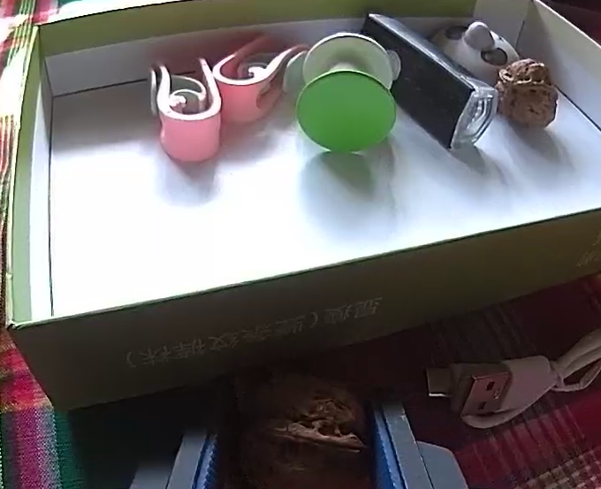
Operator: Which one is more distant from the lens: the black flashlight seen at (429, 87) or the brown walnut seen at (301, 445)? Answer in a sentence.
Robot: In terms of distance to the camera, between the black flashlight seen at (429, 87) and the brown walnut seen at (301, 445) the larger belongs to the black flashlight.
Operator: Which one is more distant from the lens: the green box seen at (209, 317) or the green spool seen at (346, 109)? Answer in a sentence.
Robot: In terms of distance to the camera, between the green box seen at (209, 317) and the green spool seen at (346, 109) the larger belongs to the green spool.
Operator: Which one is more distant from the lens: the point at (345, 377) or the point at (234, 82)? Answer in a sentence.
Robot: In terms of distance to the camera, between the point at (345, 377) and the point at (234, 82) the larger belongs to the point at (234, 82).
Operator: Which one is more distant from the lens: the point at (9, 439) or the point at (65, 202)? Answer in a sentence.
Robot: In terms of distance to the camera, between the point at (9, 439) and the point at (65, 202) the larger belongs to the point at (65, 202).
